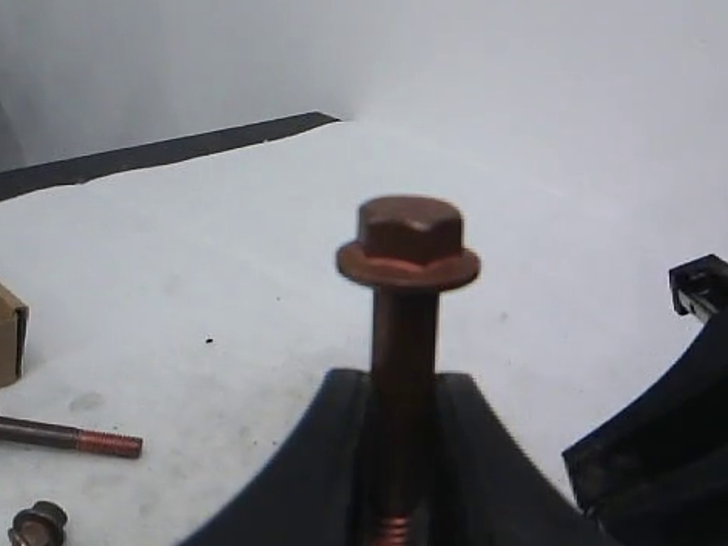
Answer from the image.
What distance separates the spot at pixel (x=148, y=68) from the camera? Around 1051 millimeters
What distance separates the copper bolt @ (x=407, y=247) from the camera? Around 98 millimeters
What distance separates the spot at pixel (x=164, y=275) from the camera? Around 502 millimeters
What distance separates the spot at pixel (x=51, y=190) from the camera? Around 595 millimeters
